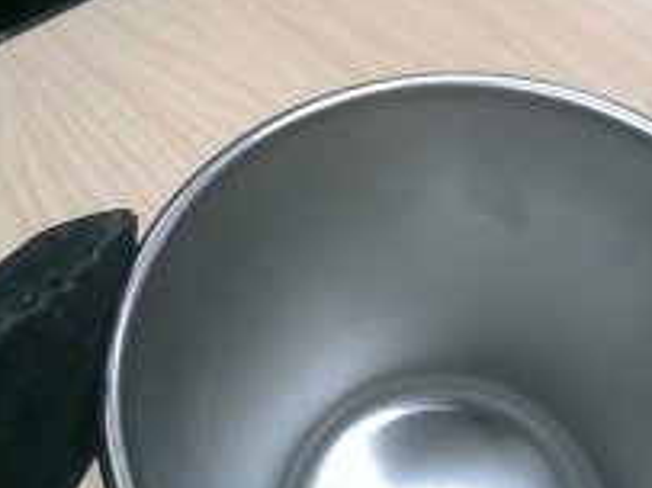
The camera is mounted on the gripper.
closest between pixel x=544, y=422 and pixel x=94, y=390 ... Pixel x=94, y=390.
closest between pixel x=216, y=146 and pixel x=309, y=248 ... Pixel x=309, y=248.
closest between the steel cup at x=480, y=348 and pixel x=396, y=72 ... The steel cup at x=480, y=348.
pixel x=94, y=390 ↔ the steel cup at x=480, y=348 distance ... 59 mm.
